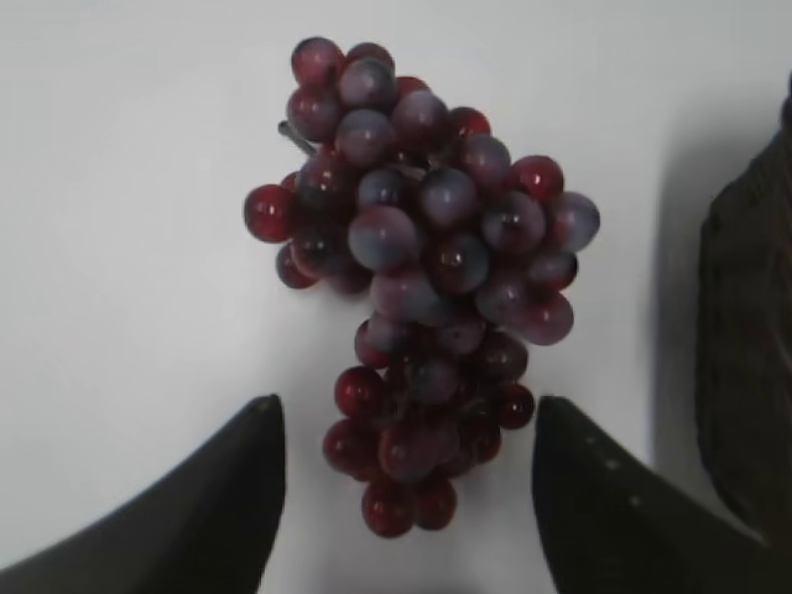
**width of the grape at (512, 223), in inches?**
0.8 inches

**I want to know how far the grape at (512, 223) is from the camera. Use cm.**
19.0 centimeters

